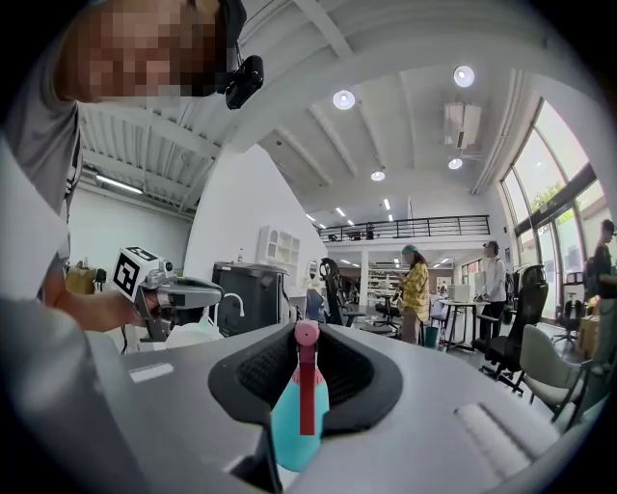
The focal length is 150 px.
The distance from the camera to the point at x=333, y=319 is 117.4 centimeters.
